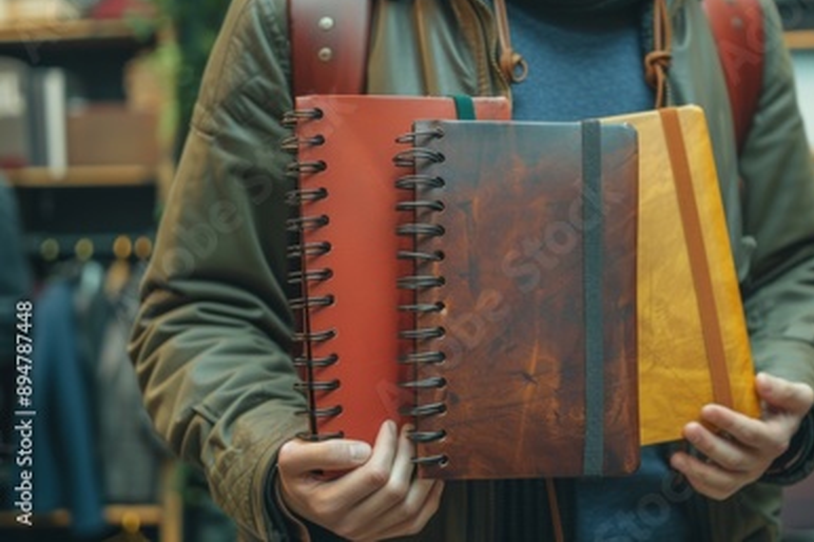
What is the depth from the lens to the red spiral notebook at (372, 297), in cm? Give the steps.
Edge pixels: (369, 94), (369, 442)
True size parallel to the image plane: about 23.5 cm
Size in pixels = 442 - 94 = 348 px
Focal length: about 1420 px
Depth = focal length * true size / size in pixels = 1420 * 23.5 / 348 = 95.9 cm
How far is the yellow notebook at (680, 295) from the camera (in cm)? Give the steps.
Edge pixels: (633, 113), (680, 438)
True size parallel to the image plane: about 23.8 cm
Size in pixels = sqrt((680 - 633)^2 + (438 - 113)^2) = 328 px
Depth = focal length * true size / size in pixels = 1420 * 23.8 / 328 = 103.0 cm
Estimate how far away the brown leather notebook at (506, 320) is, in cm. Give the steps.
Edge pixels: (518, 122), (520, 478)
True size parallel to the image plane: about 24.0 cm
Size in pixels = sqrt((520 - 518)^2 + (478 - 122)^2) = 356 px
Depth = focal length * true size / size in pixels = 1420 * 24.0 / 356 = 95.7 cm
